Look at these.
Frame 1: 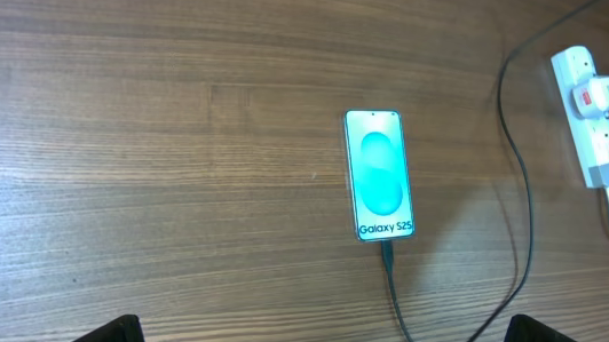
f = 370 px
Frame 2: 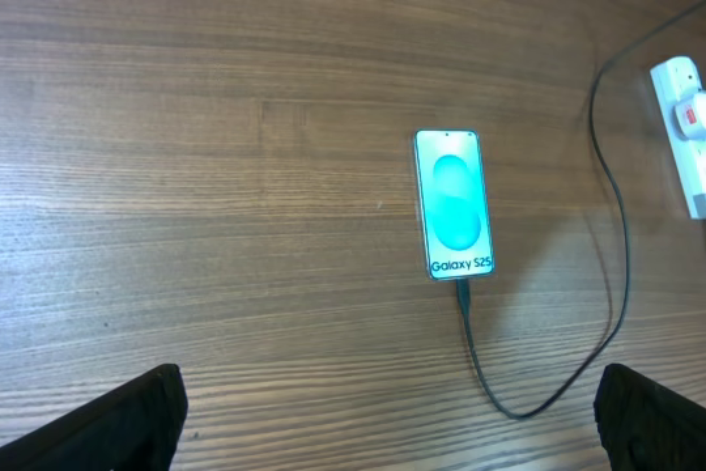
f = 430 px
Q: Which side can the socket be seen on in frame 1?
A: Right.
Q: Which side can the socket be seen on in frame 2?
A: Right.
